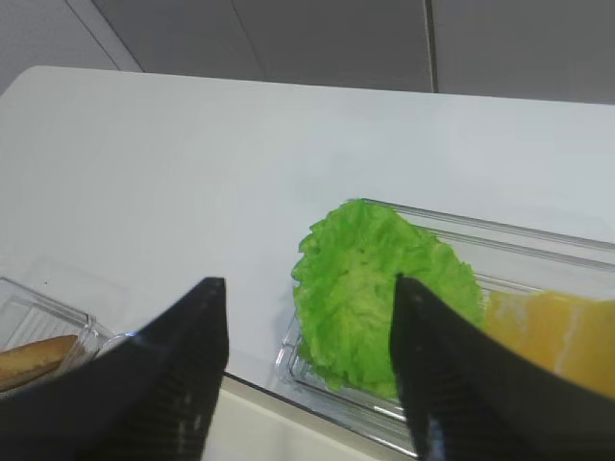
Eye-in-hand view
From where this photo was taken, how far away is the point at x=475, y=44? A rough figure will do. 729 millimeters.
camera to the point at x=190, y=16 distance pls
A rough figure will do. 976 millimeters.
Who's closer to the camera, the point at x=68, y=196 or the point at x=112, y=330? The point at x=112, y=330.
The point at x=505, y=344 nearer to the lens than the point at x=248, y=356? Yes.
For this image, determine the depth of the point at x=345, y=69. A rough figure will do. 902 millimeters.
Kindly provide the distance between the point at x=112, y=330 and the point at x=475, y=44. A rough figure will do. 643 millimeters.
